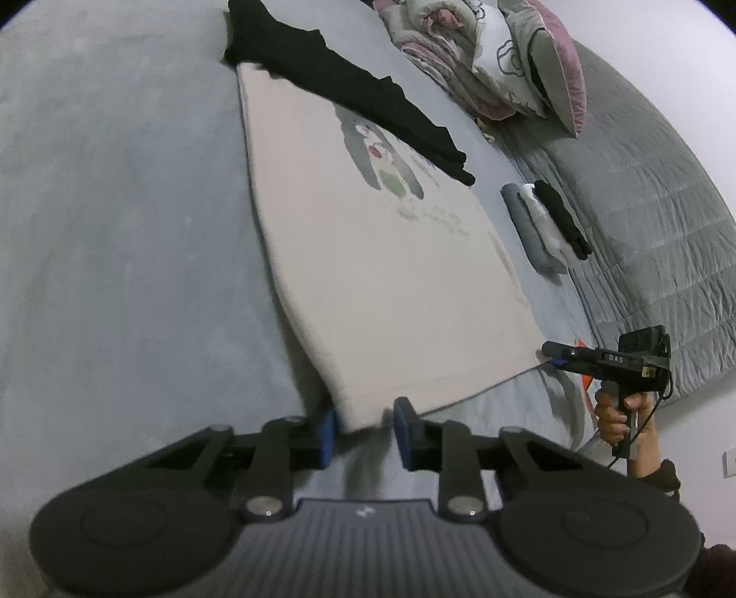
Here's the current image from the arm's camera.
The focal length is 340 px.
Under 30 inches from the camera, the black sleeve seen at (x=349, y=87)? (yes/no)
yes
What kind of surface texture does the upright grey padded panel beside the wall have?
It has a quilted texture with stitched lines.
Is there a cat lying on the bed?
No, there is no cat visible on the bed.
If I'm looking through this camera, how far away is the cream shirt seen at (x=368, y=276)? Write numbers in words.
eight inches
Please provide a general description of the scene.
A cream garment with a printed design and black sleeve-like fabric is spread out on a grey-blue bed. One gripper in the foreground is at the lower edge of the garment, while a person's hand holds a second device at the far corner. Crumpled bedding, a pillow and a few rolled or folded cloths lie near a grey quilted panel.
Give me the range from the camera to the point seen at (x=644, y=207). Write numbers in words.
twenty-nine inches
